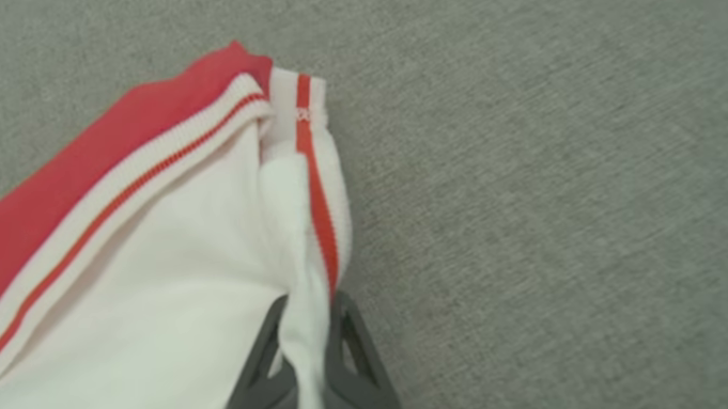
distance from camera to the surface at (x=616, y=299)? 120 millimetres
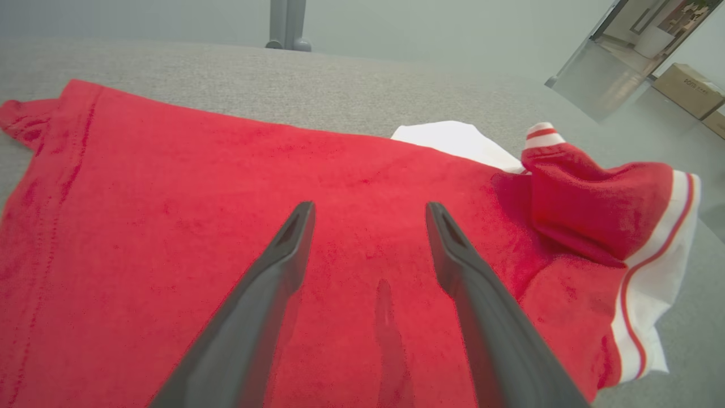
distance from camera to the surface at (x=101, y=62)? 205 millimetres
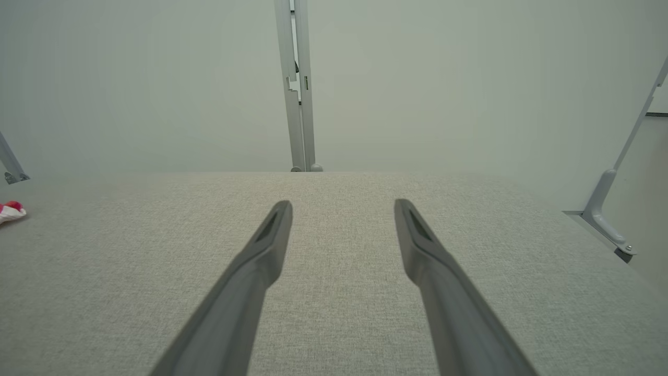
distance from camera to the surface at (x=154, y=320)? 212 millimetres
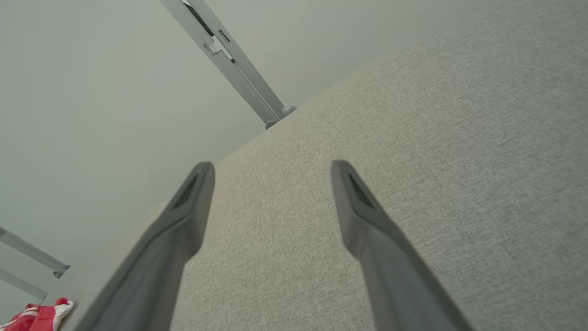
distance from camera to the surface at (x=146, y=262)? 66 millimetres
